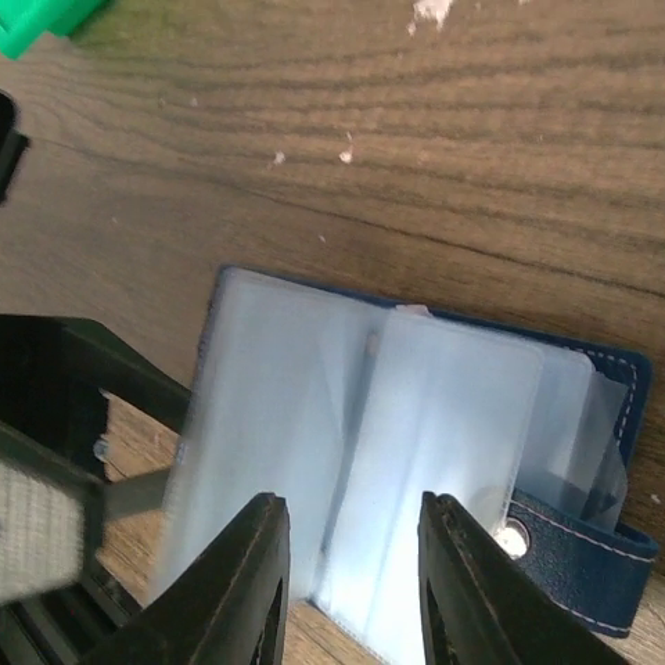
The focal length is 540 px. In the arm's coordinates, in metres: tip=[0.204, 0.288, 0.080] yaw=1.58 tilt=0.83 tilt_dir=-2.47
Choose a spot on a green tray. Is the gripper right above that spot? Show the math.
Green tray: at (10, 24)
Going straight down, the gripper lands at: (467, 499)
Gap right in the picture ~ -0.238 m
Gap up in the picture ~ 0.232 m
Picture right, in the arm's axes = (cos(yaw), sin(yaw)) = (cos(1.58), sin(1.58)) = (-0.009, 1.000)
Picture up, in the arm's axes = (-sin(yaw), cos(yaw)) = (-1.000, -0.009)
Move = gap right * picture right + gap up * picture up = -0.238 * (-0.009, 1.000) + 0.232 * (-1.000, -0.009) = (-0.230, -0.240) m
Goal = tip + move = (0.204, 0.288) + (-0.230, -0.240) = (-0.026, 0.048) m
Length of the move = sqrt((-0.230)**2 + (-0.240)**2) = 0.332 m
Lined up (within 0.02 m)? 0.332 >= 0.02, so no
